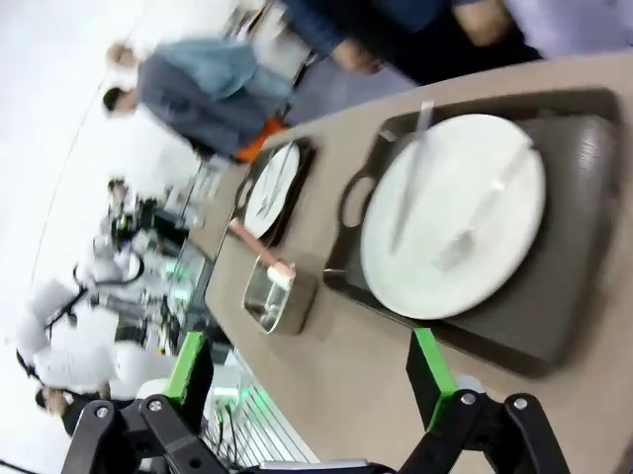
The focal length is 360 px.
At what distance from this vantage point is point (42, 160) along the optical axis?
322.1 centimetres

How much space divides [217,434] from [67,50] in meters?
4.637

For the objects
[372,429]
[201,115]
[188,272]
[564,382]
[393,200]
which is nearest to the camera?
[564,382]

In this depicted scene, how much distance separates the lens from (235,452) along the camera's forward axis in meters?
0.940

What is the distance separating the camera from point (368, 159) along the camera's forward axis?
564 millimetres

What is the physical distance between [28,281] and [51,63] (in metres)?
2.658

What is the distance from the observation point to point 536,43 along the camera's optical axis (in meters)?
1.309

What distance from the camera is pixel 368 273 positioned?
471 millimetres

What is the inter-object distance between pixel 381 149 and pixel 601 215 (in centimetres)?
36.7

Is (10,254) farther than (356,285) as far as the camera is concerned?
Yes

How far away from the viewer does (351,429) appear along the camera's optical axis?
42.4 cm

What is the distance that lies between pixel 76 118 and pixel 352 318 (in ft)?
14.362

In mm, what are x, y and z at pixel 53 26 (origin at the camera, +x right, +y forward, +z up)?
(-3356, 3045, 2770)

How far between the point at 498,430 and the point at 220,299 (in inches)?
39.40

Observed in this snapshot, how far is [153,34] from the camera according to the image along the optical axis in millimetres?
3749

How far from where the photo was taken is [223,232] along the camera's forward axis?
2055 mm

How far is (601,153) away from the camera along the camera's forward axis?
261 mm

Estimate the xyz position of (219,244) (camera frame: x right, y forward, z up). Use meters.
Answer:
(-0.566, 2.021, -0.006)

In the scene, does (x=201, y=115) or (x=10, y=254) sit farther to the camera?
(x=10, y=254)

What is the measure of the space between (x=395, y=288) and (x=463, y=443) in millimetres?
352

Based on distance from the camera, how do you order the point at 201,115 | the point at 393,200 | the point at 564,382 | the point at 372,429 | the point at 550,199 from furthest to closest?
the point at 201,115
the point at 393,200
the point at 372,429
the point at 550,199
the point at 564,382

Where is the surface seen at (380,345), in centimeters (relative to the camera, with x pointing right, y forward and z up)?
(8.0, 44.2, -13.0)

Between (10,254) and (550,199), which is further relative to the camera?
(10,254)
